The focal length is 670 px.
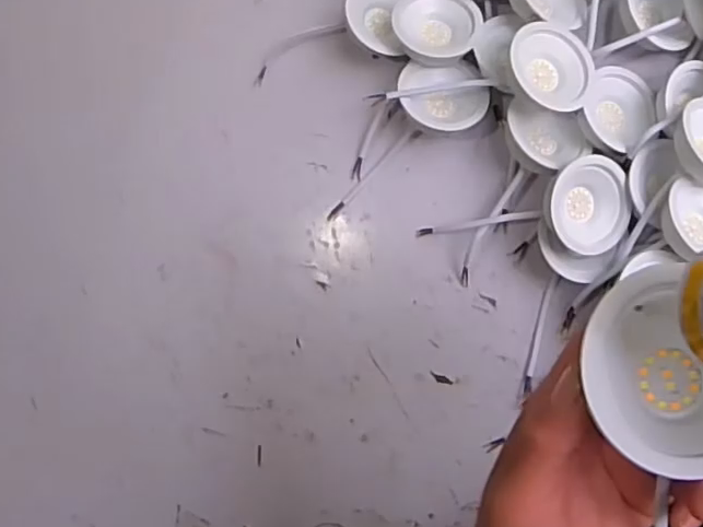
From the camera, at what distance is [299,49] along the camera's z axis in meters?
0.582

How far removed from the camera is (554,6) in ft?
1.644

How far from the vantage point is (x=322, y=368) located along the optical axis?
0.582 meters

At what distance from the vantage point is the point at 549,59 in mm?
477

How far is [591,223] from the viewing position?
0.476m

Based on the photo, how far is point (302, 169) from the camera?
1.909 feet

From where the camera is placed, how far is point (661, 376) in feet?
0.686

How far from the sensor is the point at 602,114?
495 millimetres

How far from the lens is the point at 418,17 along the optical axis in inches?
20.06
